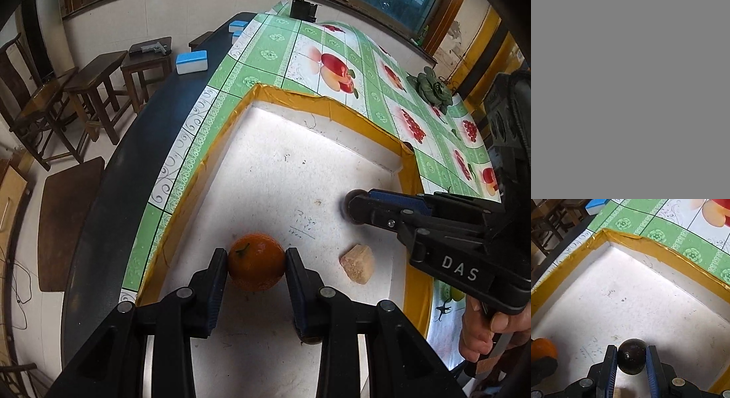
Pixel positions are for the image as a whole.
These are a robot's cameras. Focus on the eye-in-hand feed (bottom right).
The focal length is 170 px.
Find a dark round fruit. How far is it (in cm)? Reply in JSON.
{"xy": [631, 360], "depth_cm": 11.6}
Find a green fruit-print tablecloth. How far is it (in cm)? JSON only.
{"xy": [681, 208], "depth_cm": 19.1}
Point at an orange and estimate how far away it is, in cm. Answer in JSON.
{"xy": [542, 349], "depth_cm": 14.0}
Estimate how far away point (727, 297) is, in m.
0.113
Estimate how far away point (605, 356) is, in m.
0.104
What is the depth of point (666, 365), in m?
0.097
